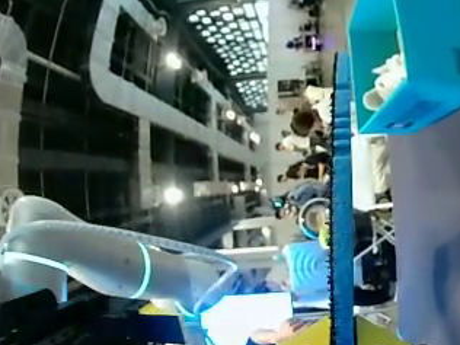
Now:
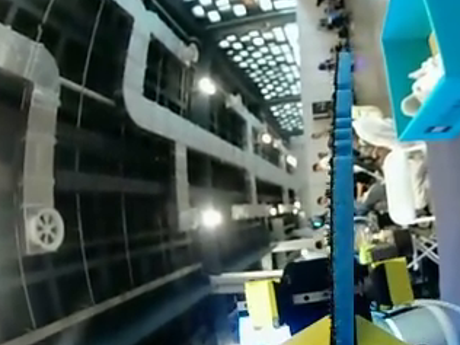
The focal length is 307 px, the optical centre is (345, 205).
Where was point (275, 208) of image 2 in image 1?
[237, 186]
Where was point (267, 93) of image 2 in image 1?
[233, 69]
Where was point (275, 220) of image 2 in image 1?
[237, 198]
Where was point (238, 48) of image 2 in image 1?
[206, 23]
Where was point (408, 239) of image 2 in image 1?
[367, 222]
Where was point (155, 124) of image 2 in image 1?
[119, 99]
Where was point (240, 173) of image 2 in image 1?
[203, 150]
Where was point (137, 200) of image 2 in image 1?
[100, 177]
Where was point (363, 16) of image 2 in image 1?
out of view
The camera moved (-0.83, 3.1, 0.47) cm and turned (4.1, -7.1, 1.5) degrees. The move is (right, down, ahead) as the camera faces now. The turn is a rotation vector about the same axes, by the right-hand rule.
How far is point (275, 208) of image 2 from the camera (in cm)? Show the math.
In image 1: (237, 186)
Lens distortion: small
Without the rotation = (237, 186) rotated by (-4.1, 7.1, -1.5) degrees = (278, 211)
Parallax in x = 278 − 275 = 3 px, too small to triangulate
Estimated depth ≈ 743.8 cm
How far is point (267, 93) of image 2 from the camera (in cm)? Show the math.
In image 1: (233, 69)
Lens distortion: too large to triangulate
Estimated depth ≈ 739.1 cm
